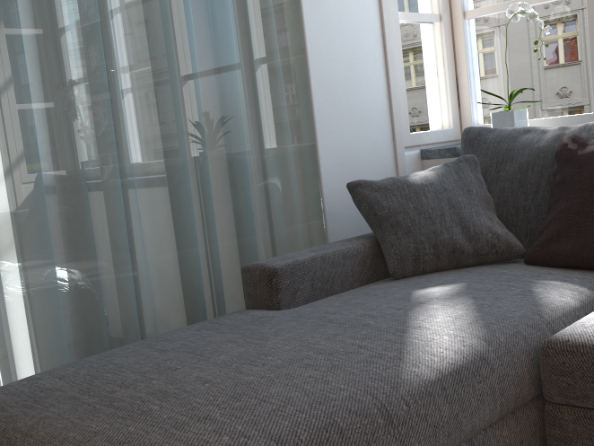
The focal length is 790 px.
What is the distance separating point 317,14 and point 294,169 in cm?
59

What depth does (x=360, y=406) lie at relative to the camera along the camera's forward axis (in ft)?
4.67

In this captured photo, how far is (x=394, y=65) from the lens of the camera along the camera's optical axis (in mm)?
3249

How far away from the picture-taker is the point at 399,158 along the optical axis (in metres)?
3.27

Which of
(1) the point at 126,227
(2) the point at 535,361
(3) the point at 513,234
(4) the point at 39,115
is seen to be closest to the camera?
(2) the point at 535,361

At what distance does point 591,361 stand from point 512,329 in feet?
0.65

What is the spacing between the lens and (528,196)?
2595mm

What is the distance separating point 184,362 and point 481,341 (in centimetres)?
66

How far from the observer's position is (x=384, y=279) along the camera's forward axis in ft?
8.45

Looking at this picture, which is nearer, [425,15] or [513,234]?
[513,234]

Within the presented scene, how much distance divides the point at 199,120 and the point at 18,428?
127 cm

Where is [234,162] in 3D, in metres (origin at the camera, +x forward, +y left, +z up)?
(2.67, 0.21, 0.20)

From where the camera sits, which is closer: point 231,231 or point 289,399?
point 289,399

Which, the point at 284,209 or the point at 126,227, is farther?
the point at 284,209

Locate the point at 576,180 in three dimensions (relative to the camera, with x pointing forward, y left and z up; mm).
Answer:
(2394, -853, 129)

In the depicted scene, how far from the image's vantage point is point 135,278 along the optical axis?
2397mm

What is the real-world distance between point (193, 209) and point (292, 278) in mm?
428

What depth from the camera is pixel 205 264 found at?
102 inches

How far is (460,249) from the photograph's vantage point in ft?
8.20

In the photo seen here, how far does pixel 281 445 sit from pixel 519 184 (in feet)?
5.34

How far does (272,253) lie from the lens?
2.78 m

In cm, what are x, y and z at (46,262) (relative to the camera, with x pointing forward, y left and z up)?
(220, 69, -11)

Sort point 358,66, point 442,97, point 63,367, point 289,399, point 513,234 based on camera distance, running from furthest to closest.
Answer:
point 442,97 > point 358,66 > point 513,234 > point 63,367 > point 289,399
